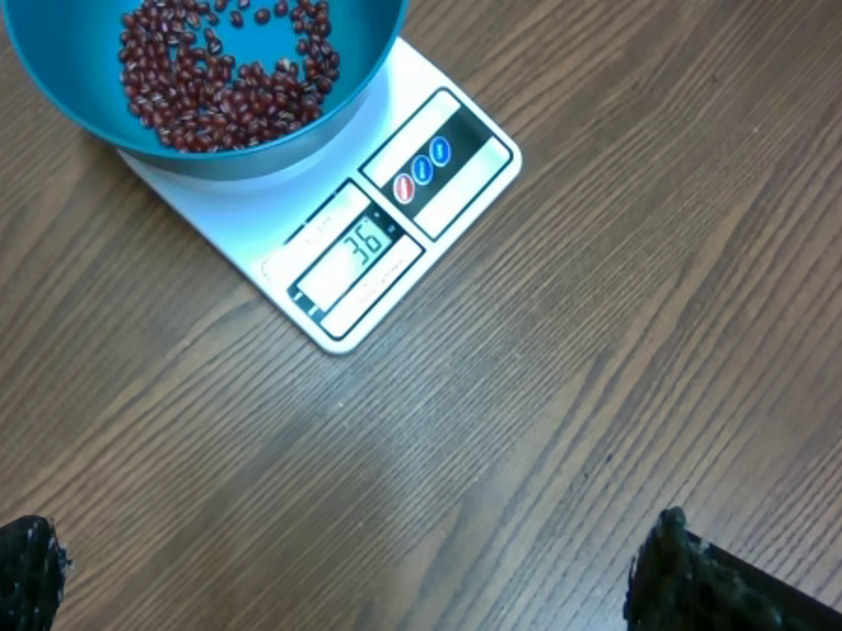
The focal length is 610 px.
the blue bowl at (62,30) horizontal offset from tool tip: Left by 5.1 inches.
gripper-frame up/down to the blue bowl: Up by 3.1 inches.
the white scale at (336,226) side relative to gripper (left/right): Left.
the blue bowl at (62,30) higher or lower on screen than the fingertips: Higher.
